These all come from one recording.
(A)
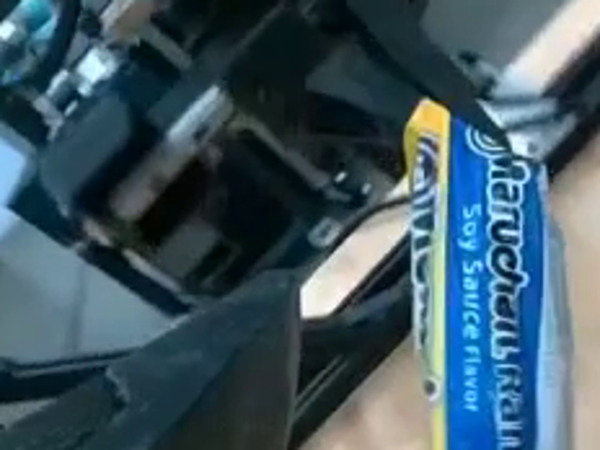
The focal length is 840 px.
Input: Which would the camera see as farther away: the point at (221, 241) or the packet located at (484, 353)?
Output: The point at (221, 241).
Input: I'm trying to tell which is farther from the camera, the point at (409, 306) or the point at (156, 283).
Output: The point at (156, 283).
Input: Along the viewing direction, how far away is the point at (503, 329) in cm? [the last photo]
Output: 20.2 centimetres.
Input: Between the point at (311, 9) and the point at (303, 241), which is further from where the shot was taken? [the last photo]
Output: The point at (303, 241).
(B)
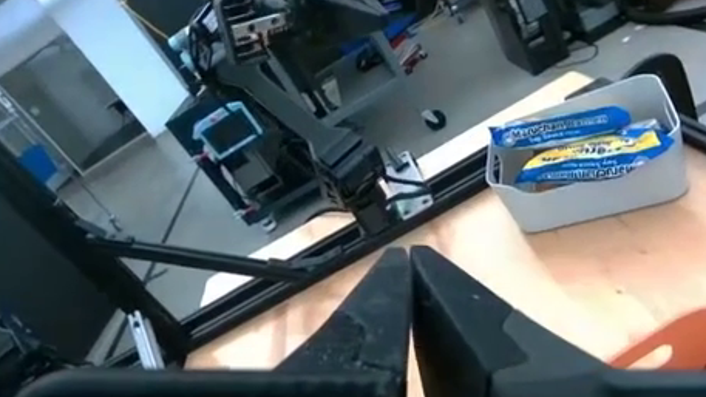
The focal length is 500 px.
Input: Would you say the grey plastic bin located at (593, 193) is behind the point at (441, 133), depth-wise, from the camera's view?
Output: No.
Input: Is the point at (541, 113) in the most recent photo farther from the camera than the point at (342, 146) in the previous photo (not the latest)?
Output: Yes.
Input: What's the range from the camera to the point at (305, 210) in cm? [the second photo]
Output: 283.5 centimetres.
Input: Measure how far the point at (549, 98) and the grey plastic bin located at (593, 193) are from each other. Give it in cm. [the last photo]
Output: 32.7 centimetres.
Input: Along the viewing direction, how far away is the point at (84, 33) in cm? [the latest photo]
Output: 465.9 centimetres.
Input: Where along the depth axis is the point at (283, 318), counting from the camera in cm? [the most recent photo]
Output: 70.6 centimetres.
